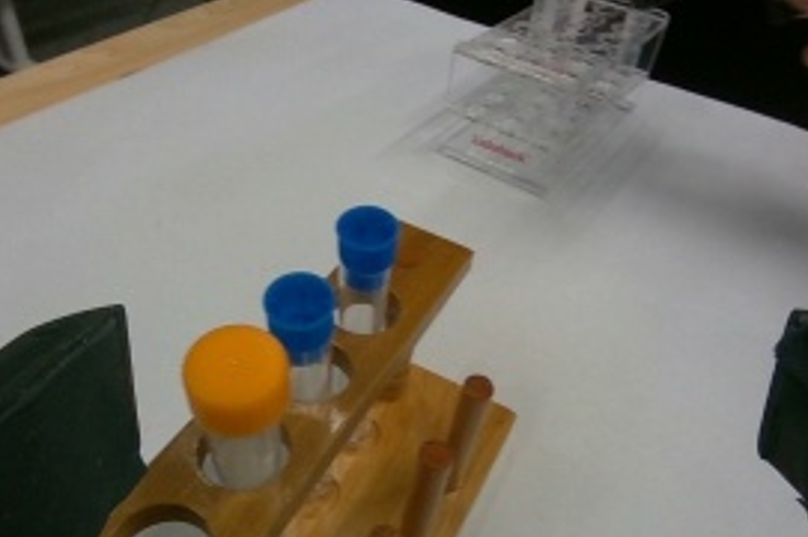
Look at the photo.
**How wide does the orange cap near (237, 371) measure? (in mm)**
About 20 millimeters.

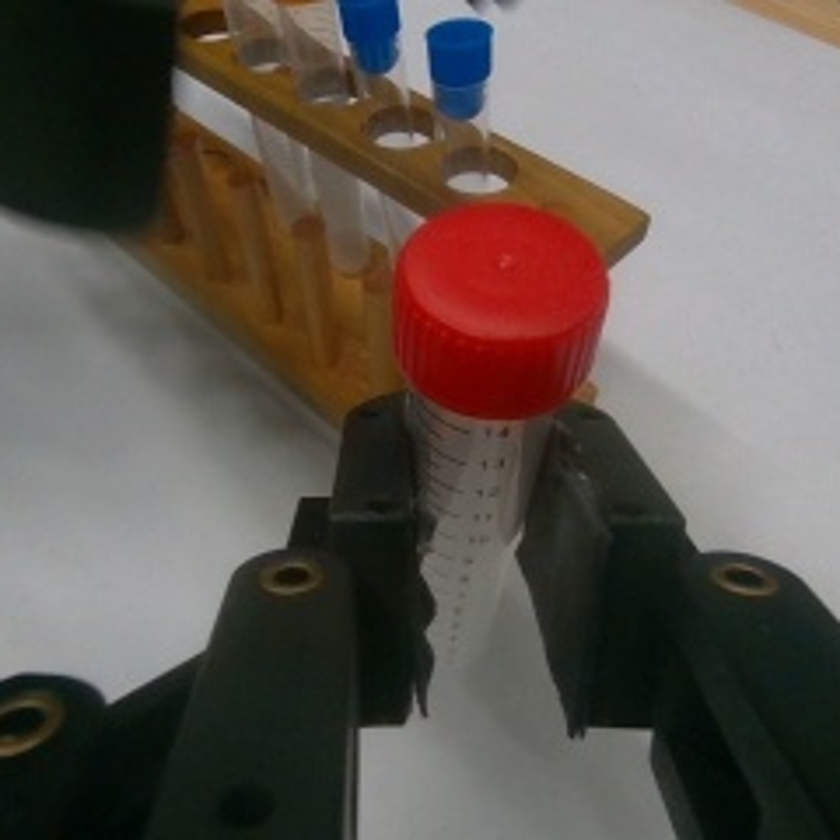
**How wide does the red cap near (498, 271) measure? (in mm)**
About 17 millimeters.

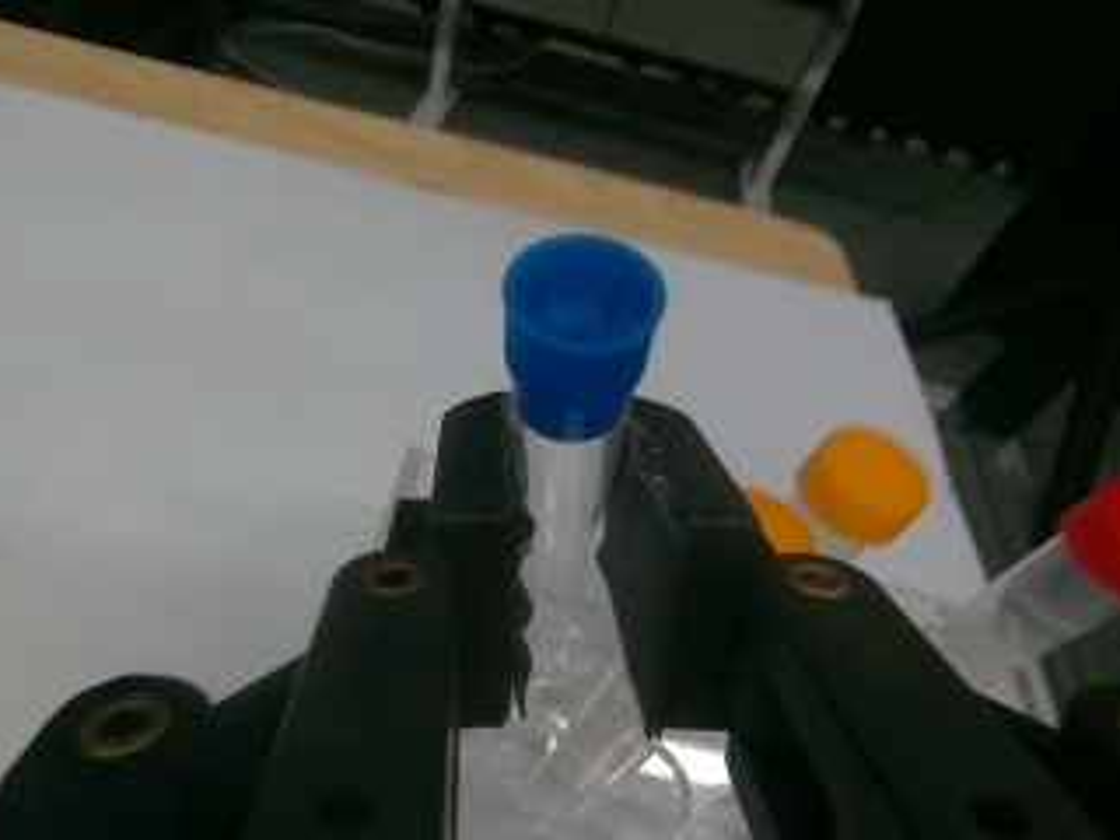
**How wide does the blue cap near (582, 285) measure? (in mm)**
About 12 millimeters.

